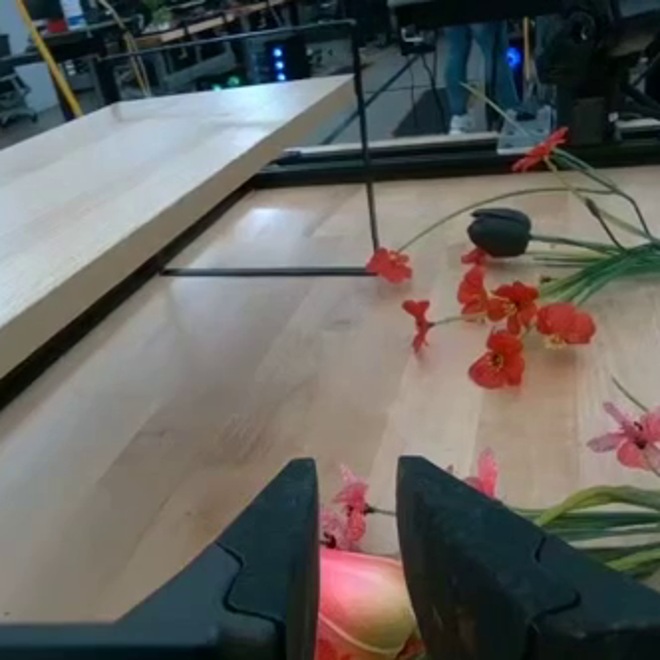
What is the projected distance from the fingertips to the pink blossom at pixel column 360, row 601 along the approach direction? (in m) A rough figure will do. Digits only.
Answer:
0.06
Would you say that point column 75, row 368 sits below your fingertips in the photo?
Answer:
no
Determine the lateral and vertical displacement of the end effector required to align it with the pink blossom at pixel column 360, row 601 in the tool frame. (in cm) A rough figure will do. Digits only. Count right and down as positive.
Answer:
1, 8
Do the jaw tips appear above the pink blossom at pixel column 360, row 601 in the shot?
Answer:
yes
